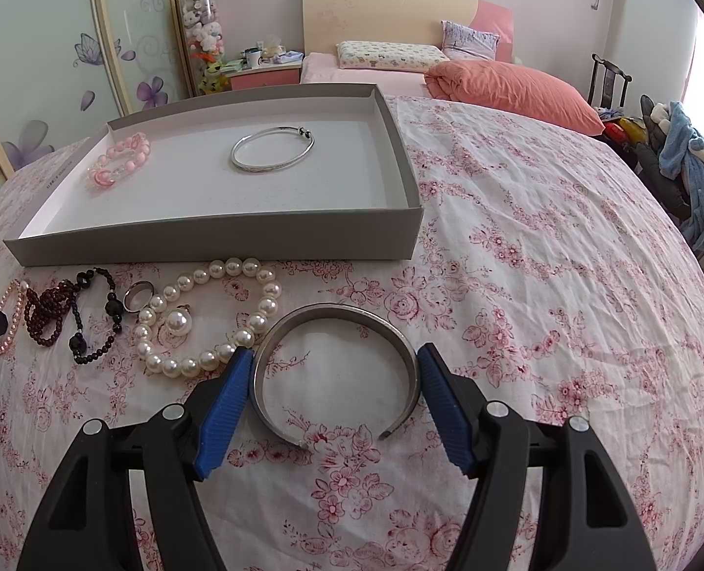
[request] For this image, determine the depth of the spot at (386, 522). No need to be exact. Say it as you would aloud.
[reply] eighty-four millimetres
[request] For this image, determine the depth of the spot at (298, 243). No need to be exact. Say it as you would aloud.
[reply] one hundred thirty-nine millimetres
[request] For this image, determine the depth of the spot at (528, 488). No need to be exact. Say it as you would aloud.
[reply] eighty-seven millimetres
[request] For this image, determine the depth of the spot at (508, 422). No need to be exact. Say it as you would aloud.
[reply] sixty-seven millimetres
[request] For this image, determine the depth of the spot at (491, 313). No need to be exact. Say it as you would aloud.
[reply] one hundred thirty-seven millimetres
[request] For this image, determine the depth of the spot at (393, 74). No need to be exact. Say it as you would aloud.
[reply] one thousand two hundred fifty-five millimetres
[request] How far into the scene is the spot at (222, 134), counting from the camera? No need to be exact. Say it as you would aloud.
[reply] two hundred forty millimetres
[request] What is the direct line distance between the spot at (508, 422) and the spot at (222, 134)? No need to be exact. Say it as you would aloud.
[reply] two hundred ninety-seven millimetres
